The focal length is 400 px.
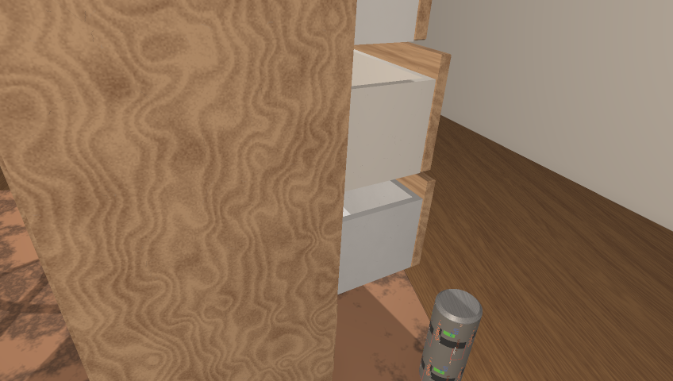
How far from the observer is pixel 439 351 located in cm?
46.9

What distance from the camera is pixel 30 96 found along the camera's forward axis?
0.695 feet

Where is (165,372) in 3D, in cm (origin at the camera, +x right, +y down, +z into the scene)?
(-14.9, 15.8, 34.9)

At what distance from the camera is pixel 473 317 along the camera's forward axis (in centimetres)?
44.0

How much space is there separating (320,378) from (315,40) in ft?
1.249

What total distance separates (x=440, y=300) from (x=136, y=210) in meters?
0.336

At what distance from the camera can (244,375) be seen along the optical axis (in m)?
0.402

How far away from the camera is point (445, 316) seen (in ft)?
1.456

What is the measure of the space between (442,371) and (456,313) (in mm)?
90

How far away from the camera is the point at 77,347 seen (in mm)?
300

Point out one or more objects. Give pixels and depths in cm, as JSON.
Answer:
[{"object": "can", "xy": [450, 336], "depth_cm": 45.0}]

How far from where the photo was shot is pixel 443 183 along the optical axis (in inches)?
109.61

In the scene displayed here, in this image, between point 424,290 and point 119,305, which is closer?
point 119,305

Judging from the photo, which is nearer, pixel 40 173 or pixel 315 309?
pixel 40 173

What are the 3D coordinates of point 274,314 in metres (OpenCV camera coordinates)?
(-0.060, 0.119, 0.384)

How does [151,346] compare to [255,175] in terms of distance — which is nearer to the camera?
[255,175]

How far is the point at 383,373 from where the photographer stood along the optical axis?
525 mm

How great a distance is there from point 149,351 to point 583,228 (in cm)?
261.3
